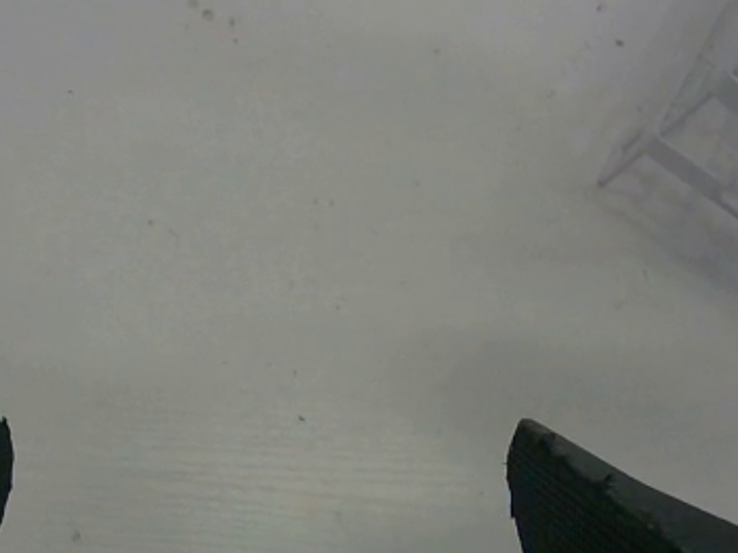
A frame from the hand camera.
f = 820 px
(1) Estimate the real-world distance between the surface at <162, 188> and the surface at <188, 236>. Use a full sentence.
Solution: The distance of the surface at <162, 188> from the surface at <188, 236> is about 0.029 metres.
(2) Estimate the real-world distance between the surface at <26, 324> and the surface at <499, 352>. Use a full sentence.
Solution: The distance of the surface at <26, 324> from the surface at <499, 352> is about 0.235 metres.
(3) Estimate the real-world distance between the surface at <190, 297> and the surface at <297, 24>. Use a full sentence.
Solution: The distance of the surface at <190, 297> from the surface at <297, 24> is about 0.179 metres.
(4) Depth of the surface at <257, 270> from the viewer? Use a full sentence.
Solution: The surface at <257, 270> sits 0.407 metres from the camera.
